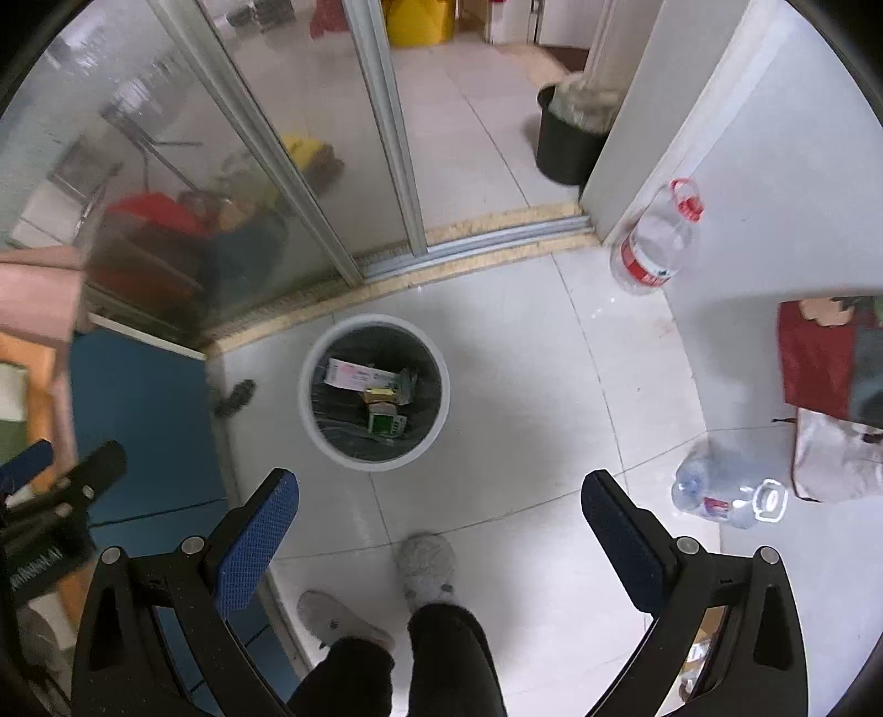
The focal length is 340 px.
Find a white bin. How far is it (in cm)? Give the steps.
Pixel: (374, 463)
Endpoints: (374, 314), (374, 471)
Apparent span = 471 - 314 = 157 px
Physical span ~ 25.4 cm
Distance from the camera = focal length * physical span / apparent span = 340 * 25.4 / 157 = 55.0 cm
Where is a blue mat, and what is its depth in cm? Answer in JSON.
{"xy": [144, 418], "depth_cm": 48.8}
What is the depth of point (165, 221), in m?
0.410
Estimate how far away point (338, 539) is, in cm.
76.5
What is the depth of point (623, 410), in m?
0.776
